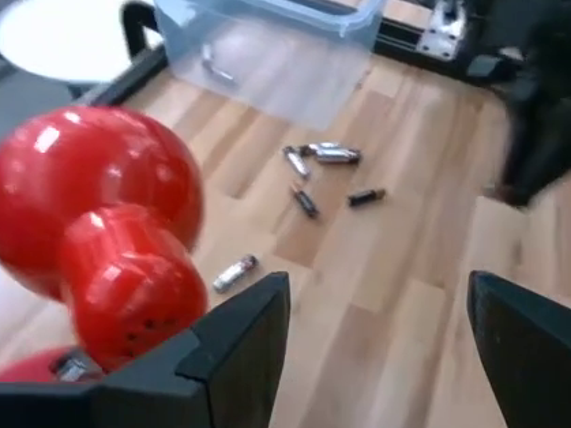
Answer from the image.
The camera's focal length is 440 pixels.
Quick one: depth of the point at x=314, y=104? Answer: roughly 497 millimetres
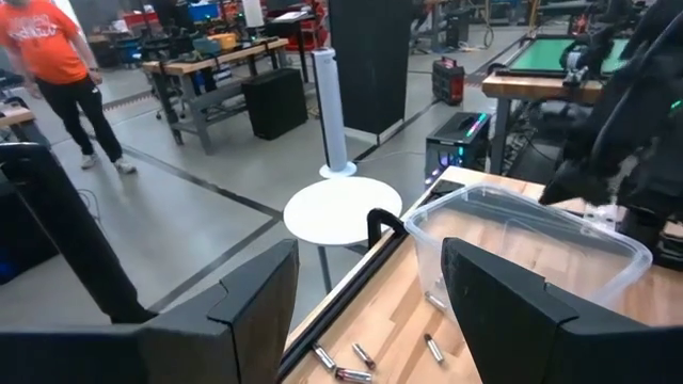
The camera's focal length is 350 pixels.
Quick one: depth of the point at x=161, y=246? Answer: roughly 2302 millimetres
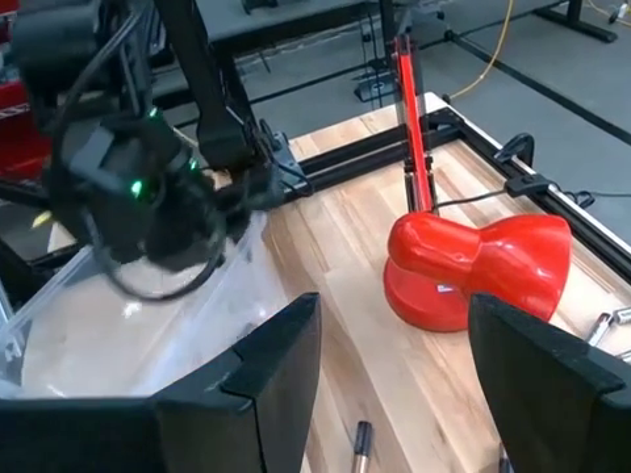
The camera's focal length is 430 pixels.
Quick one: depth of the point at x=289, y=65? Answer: roughly 3331 millimetres
